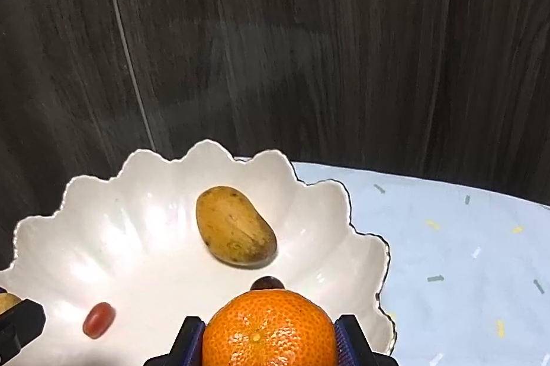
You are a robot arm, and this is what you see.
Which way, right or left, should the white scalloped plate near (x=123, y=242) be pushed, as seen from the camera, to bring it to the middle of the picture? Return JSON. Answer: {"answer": "right"}
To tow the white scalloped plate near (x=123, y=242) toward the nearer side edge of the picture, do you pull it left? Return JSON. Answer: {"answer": "yes"}
